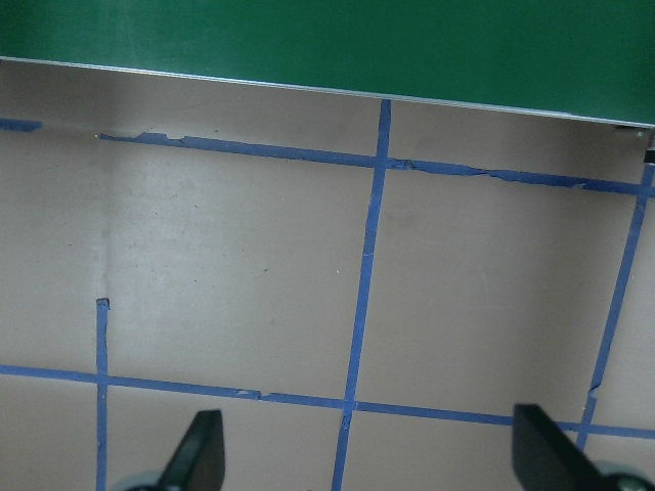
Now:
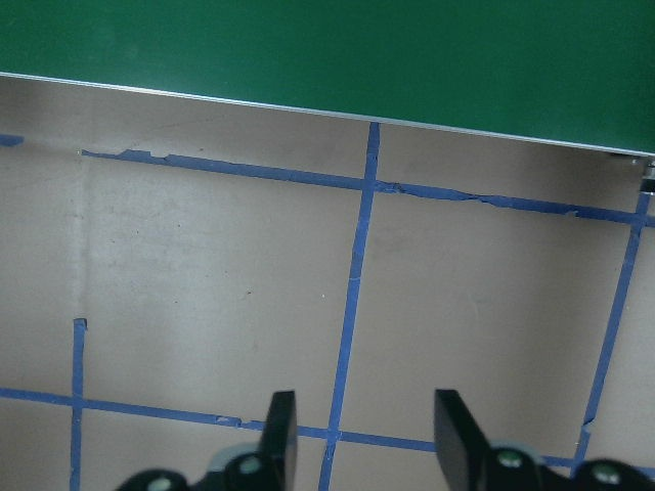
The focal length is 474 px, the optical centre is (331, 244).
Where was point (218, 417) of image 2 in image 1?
[238, 391]
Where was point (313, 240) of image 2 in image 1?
[327, 218]
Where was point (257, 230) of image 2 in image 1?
[272, 209]
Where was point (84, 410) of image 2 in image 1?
[109, 387]
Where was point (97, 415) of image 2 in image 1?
[122, 392]
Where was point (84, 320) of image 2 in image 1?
[107, 300]
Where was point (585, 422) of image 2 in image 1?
[592, 388]
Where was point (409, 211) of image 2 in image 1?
[421, 187]
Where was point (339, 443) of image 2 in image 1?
[355, 413]
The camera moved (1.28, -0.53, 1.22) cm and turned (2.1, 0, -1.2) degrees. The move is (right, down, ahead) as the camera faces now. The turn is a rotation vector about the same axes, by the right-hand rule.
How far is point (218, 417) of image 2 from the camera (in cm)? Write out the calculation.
Same point in image 1: (238, 391)
Lens distortion: small
With the camera's turn undone = (238, 391) rotated by (-2.1, 0, 1.2) degrees = (234, 408)
Disparity in x = 234 − 218 = 16 px
Pixels from centre = 234 − 331 = -97 px
Depth = (focal length × move right − pixels from centre × move ahead) ÷ disparity = (474 × 1.28 − (-97) × 1.22) ÷ 16 = (606.72 − (-118.34)) ÷ 16 = 725.06 ÷ 16 = 45.3 cm
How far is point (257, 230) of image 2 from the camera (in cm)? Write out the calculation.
Same point in image 1: (272, 209)
Lens distortion: small
With the camera's turn undone = (272, 209) rotated by (-2.1, 0, 1.2) degrees = (273, 225)
Disparity in x = 273 − 257 = 16 px
Pixels from centre = 273 − 331 = -58 px
Depth = (focal length × move right − pixels from centre × move ahead) ÷ disparity = (474 × 1.28 − (-58) × 1.22) ÷ 16 = (606.72 − (-70.76)) ÷ 16 = 677.48 ÷ 16 = 42.3 cm
